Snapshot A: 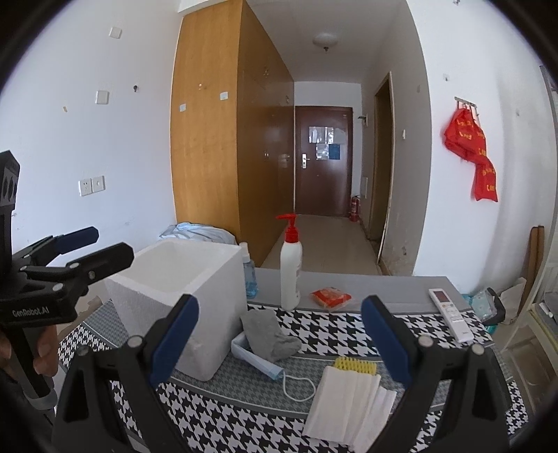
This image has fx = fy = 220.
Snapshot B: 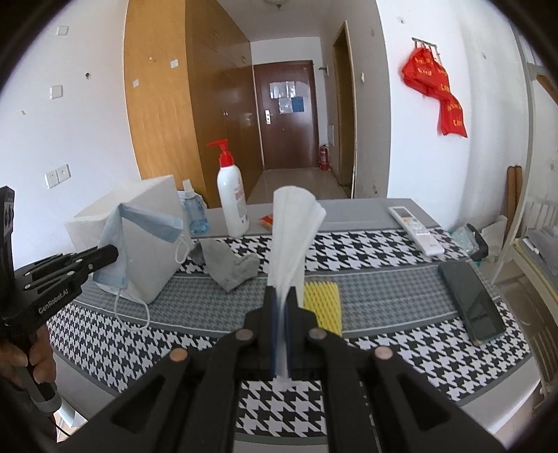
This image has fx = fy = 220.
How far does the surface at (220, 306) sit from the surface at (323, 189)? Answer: approx. 2.640 metres
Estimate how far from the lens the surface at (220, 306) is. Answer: approx. 0.288 metres
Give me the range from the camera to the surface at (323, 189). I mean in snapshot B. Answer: approx. 2.740 metres
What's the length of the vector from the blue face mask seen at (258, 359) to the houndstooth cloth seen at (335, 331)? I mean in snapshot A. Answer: approx. 0.169 metres
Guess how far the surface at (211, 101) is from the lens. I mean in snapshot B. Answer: approx. 1.456 metres
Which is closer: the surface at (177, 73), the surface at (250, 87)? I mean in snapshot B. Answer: the surface at (177, 73)
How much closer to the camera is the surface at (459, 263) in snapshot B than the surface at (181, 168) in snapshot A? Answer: 1.204 metres
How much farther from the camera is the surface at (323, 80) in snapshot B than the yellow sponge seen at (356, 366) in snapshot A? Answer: 2.625 metres
